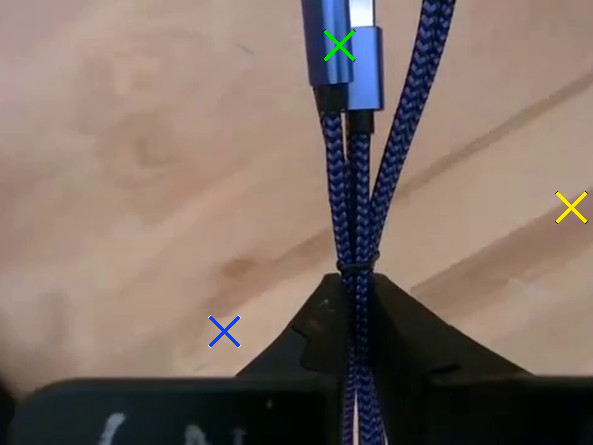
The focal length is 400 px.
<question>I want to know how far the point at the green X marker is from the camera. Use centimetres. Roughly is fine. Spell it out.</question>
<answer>Eight centimetres.</answer>
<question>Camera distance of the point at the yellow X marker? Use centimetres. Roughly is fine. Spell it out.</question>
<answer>Eighteen centimetres.</answer>
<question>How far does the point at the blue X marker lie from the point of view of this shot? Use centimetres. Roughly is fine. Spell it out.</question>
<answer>Twenty-one centimetres.</answer>
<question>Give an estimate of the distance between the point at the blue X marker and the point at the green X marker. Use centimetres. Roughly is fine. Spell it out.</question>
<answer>Seventeen centimetres.</answer>
